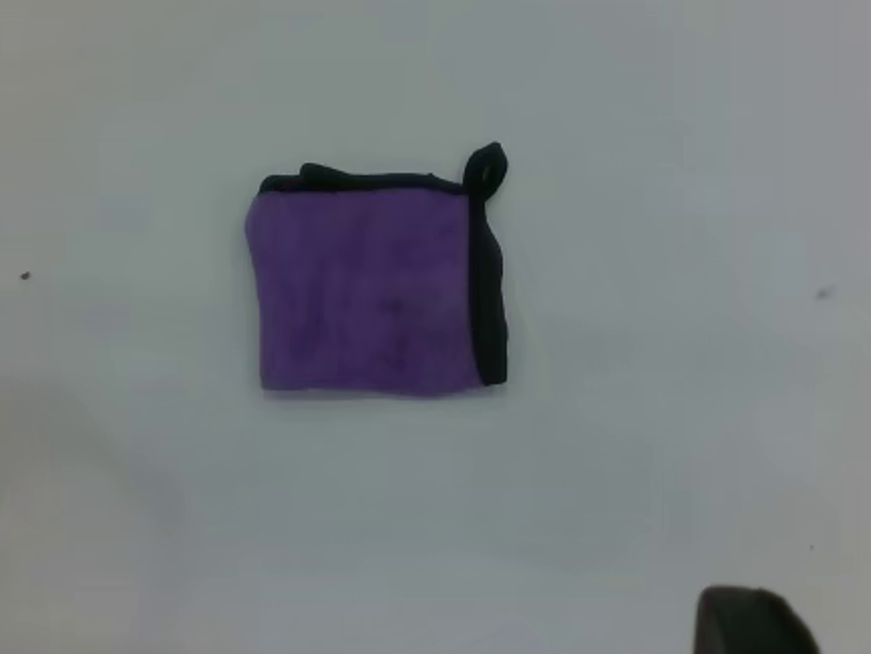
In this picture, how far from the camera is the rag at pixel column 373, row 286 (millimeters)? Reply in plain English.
The camera sees the rag at pixel column 373, row 286 at a depth of 570 mm.
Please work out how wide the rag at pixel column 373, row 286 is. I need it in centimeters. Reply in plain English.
The rag at pixel column 373, row 286 measures 11.7 cm across.
